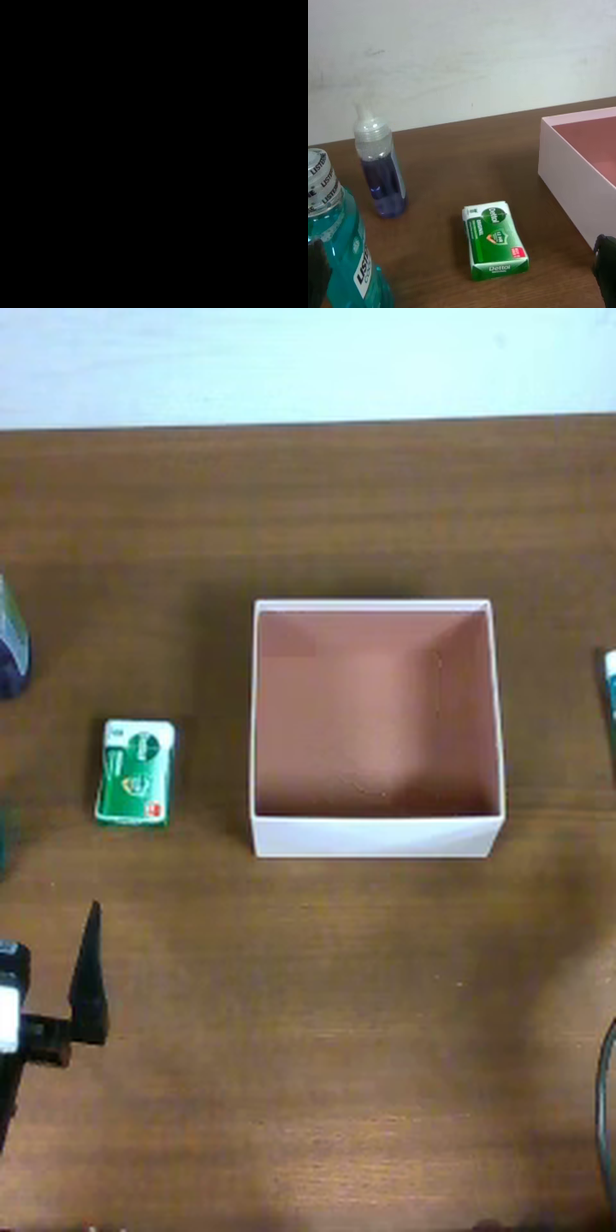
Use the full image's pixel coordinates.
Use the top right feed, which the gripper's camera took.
Is the gripper going to be short of the teal mouthwash bottle at x=328, y=231 even after moving 4 centimetres in the direction it points? Reply YES or NO.
=> YES
Tell me whether the teal mouthwash bottle at x=328, y=231 is left or right of the end effector. Answer in a sentence.
=> In the photo, the teal mouthwash bottle at x=328, y=231 is found to the left of the gripper.
Relative to the fingertips, is the green packet at x=494, y=239 or the purple spray bottle at x=380, y=167 nearer? Answer in a sentence.
=> For the green packet at x=494, y=239 versus the purple spray bottle at x=380, y=167, the item nearer the tool tip is the green packet.
